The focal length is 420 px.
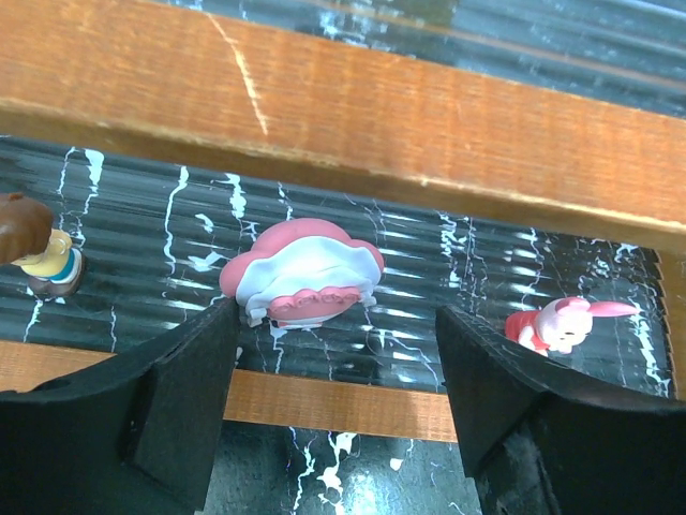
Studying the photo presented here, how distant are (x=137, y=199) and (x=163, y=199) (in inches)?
0.48

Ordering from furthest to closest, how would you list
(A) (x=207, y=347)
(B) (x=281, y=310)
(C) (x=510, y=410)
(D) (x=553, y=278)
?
(D) (x=553, y=278) > (B) (x=281, y=310) > (A) (x=207, y=347) > (C) (x=510, y=410)

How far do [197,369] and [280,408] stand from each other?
0.237 feet

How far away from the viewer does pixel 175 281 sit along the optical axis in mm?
200

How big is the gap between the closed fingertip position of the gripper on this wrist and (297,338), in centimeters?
5.9

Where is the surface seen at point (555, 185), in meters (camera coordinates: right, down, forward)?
(0.031, -0.011, 0.060)

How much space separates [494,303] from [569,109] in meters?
0.175

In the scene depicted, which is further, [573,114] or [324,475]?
[324,475]

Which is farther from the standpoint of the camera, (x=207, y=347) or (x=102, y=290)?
(x=102, y=290)

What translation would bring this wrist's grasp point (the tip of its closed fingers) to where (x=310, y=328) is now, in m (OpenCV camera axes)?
(-0.015, 0.014, 0.055)

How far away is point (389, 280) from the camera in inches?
8.63

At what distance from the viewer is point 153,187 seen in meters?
0.212

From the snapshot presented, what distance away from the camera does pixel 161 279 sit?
19.9cm

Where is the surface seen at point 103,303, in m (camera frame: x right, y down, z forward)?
(-0.111, 0.019, 0.191)

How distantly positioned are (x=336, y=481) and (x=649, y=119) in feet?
0.589

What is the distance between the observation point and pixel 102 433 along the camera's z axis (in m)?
0.064

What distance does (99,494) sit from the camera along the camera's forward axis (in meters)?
0.067

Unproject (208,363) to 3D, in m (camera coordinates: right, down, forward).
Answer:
(-0.038, 0.028, 0.115)

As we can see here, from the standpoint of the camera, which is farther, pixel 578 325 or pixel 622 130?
pixel 578 325

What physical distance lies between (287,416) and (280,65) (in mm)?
145

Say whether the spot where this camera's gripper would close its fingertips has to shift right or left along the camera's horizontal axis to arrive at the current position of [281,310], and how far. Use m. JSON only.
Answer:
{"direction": "left", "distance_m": 0.020}

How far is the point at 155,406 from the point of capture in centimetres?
8.2

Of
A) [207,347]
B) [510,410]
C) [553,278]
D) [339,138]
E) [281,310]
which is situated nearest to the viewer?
[339,138]

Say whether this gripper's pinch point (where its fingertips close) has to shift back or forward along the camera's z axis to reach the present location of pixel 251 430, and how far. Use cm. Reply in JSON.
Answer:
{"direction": "forward", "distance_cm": 3.8}

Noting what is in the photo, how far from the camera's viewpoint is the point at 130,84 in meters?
0.053

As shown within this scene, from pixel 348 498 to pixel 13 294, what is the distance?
17.6 centimetres

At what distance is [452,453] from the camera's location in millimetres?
200
